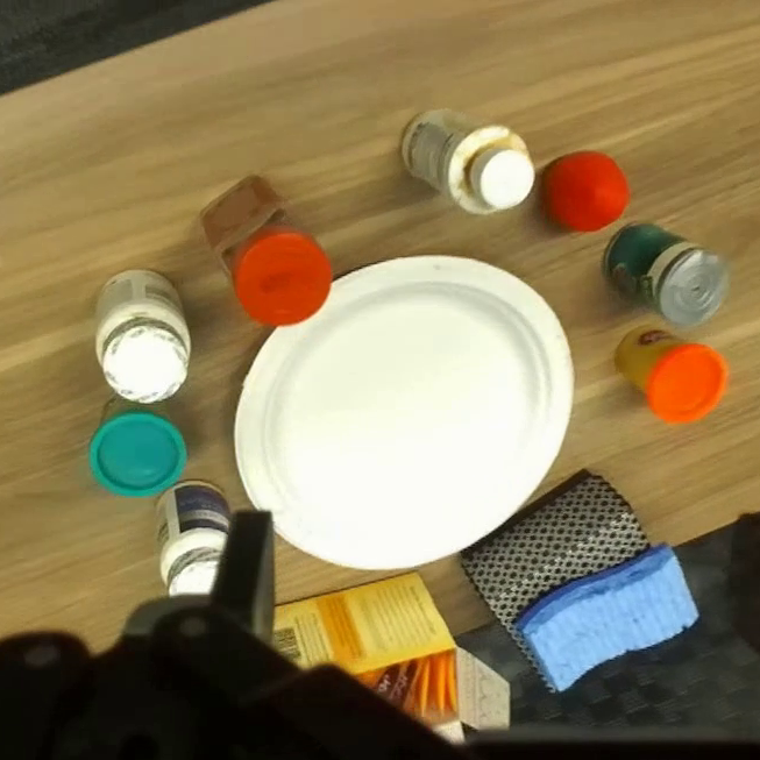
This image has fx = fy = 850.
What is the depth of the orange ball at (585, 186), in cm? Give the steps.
True size: about 4.3 cm
Opposite edges: (585, 151), (585, 232)
Size in pixels = 232 - 151 = 81 px
Distance = focal length * true size / size in pixels = 850 * 4.3 / 81 = 45.1 cm
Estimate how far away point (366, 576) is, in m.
0.602
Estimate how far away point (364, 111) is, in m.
0.457
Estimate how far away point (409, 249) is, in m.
0.498
